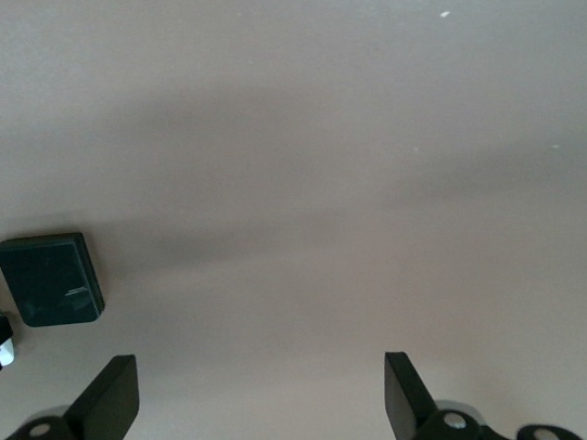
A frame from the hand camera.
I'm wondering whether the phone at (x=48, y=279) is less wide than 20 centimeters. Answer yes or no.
yes
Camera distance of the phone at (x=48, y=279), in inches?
14.2
